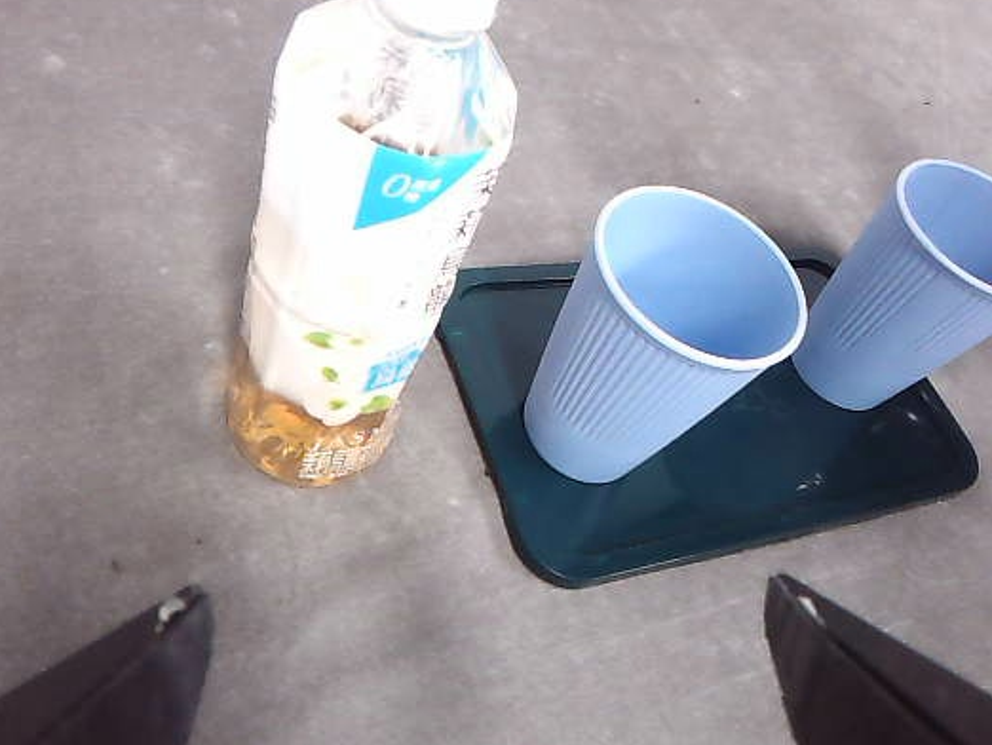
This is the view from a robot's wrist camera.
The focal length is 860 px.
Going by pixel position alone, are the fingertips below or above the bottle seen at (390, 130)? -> below
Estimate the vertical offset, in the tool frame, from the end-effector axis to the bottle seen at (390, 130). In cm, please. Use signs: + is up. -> 5.9
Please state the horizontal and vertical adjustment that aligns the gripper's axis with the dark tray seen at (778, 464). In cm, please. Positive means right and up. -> (13.5, -10.2)
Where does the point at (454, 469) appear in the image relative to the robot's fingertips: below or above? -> above
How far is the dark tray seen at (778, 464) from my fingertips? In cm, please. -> 31.7
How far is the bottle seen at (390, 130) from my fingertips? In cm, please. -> 12.4
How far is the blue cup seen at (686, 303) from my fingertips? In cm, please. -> 25.0
